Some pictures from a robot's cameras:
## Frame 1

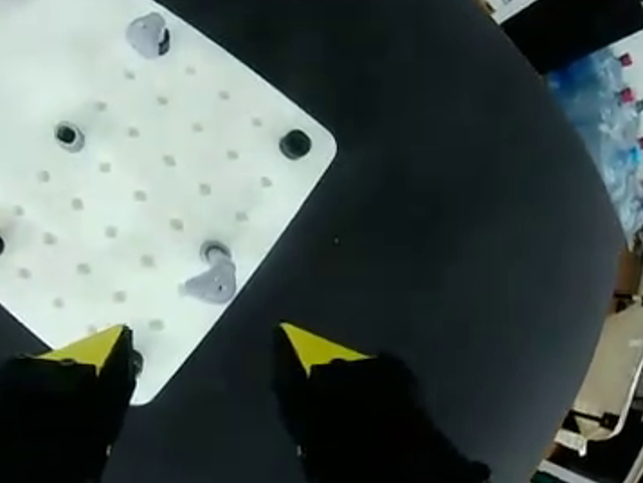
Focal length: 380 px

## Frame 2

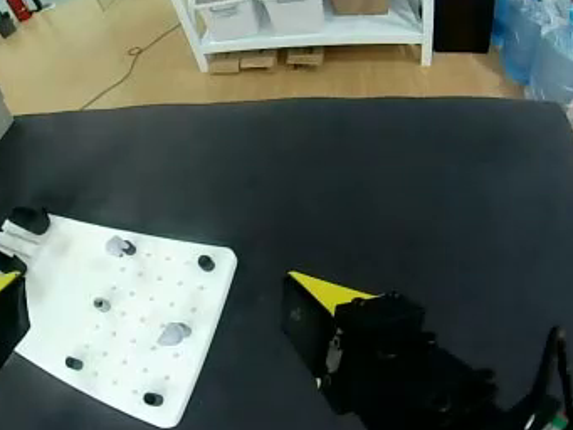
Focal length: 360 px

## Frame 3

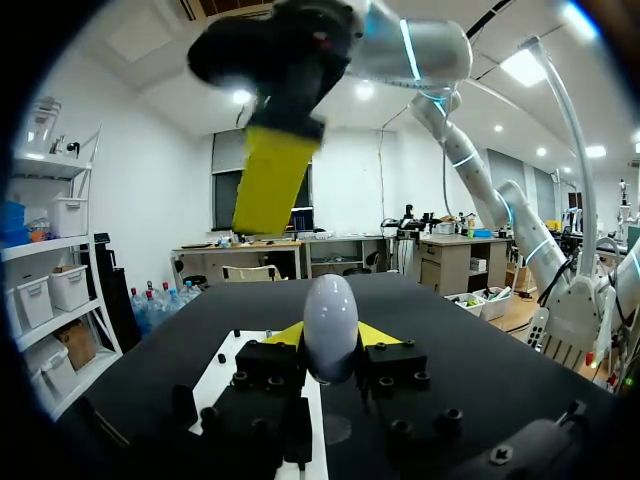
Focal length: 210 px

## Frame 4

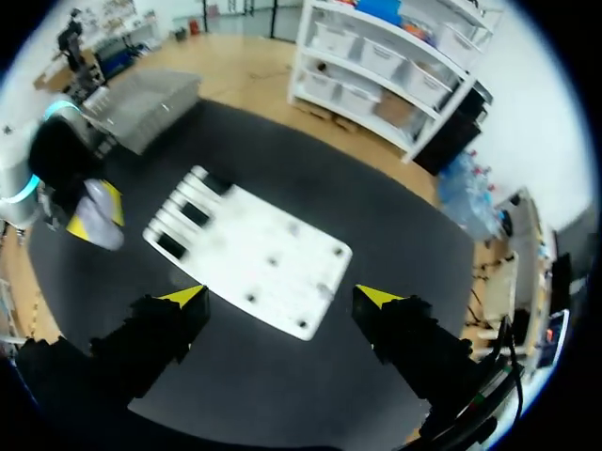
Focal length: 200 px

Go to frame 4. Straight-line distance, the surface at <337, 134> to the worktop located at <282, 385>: 1.60m.
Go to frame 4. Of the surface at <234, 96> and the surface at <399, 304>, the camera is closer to the surface at <399, 304>.
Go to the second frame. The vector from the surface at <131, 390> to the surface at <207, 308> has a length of 0.09m.
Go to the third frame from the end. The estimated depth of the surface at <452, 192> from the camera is 0.31m.
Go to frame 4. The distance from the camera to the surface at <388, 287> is 0.29m.
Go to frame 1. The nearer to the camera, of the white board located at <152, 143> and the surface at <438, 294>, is the white board located at <152, 143>.
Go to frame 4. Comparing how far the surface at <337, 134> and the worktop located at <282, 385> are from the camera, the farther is the surface at <337, 134>.
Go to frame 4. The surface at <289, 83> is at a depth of 1.69m.
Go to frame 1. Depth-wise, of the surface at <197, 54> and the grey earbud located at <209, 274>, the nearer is the grey earbud located at <209, 274>.
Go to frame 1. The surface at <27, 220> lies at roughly 0.13m from the camera.
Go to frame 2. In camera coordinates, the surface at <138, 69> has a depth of 1.81m.
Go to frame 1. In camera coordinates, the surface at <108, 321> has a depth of 0.14m.
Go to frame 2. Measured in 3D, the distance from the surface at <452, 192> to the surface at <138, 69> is 1.99m.
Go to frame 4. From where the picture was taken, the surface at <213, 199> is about 0.30m away.
